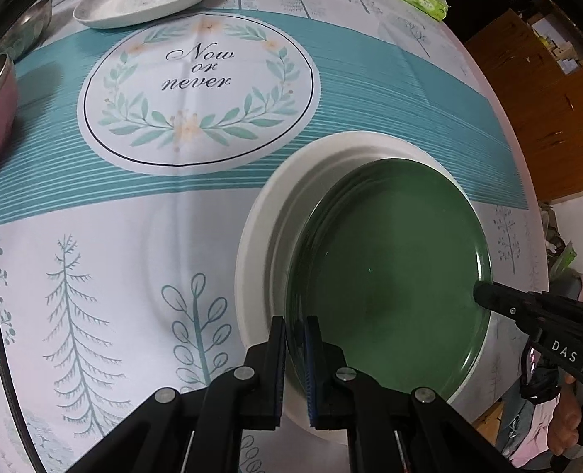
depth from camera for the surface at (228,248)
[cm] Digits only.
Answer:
14.4
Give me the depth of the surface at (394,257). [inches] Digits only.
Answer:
5.9
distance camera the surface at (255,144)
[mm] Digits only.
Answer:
162
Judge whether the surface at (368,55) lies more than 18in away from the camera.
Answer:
nope
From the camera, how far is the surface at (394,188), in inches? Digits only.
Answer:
6.0
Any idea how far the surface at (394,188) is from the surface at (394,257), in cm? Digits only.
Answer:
4.4
